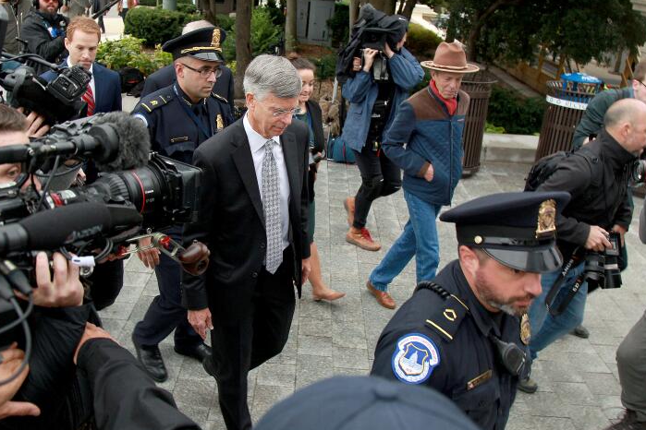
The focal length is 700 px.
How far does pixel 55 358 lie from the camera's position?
224cm

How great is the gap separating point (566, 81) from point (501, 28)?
592 cm

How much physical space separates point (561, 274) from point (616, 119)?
38.9 inches

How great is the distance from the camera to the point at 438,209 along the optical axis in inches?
216

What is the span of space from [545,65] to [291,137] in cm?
1847

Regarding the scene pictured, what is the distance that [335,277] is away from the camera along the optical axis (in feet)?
19.9

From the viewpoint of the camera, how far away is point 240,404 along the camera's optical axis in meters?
3.83

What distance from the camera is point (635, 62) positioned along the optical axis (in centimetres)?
1494

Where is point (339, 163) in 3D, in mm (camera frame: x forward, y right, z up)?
(8875, 211, 649)

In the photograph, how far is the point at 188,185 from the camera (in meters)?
2.76

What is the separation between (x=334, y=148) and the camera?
27.5 ft

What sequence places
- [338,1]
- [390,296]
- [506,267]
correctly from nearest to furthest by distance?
1. [506,267]
2. [390,296]
3. [338,1]

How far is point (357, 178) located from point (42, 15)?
12.5ft

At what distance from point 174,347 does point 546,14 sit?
446 inches

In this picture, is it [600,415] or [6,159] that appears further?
[600,415]

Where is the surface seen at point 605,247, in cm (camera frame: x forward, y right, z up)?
(419, 170, -20)

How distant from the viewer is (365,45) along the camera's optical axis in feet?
20.5

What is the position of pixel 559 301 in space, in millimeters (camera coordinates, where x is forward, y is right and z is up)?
(4444, 1504, -549)

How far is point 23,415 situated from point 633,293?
215 inches

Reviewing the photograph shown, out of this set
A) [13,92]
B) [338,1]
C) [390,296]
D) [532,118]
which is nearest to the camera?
[13,92]

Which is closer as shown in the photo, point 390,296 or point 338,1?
point 390,296

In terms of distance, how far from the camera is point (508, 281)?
8.47 ft

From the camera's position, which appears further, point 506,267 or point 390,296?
point 390,296
